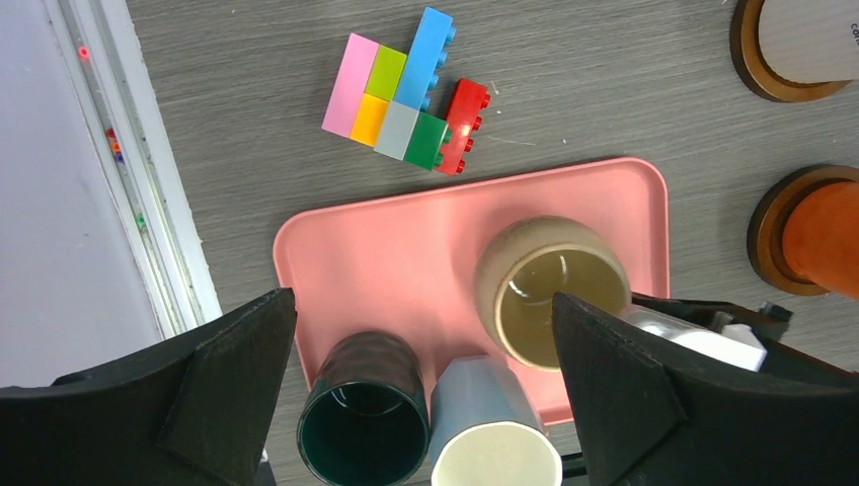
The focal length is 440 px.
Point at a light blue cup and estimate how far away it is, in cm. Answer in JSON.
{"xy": [493, 450], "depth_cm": 26.8}
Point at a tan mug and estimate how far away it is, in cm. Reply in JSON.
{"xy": [523, 257], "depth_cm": 27.5}
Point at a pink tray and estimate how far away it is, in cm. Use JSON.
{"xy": [377, 257], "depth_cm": 34.8}
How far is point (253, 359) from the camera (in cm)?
11.5
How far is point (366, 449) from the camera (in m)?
0.33
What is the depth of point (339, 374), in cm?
29.4
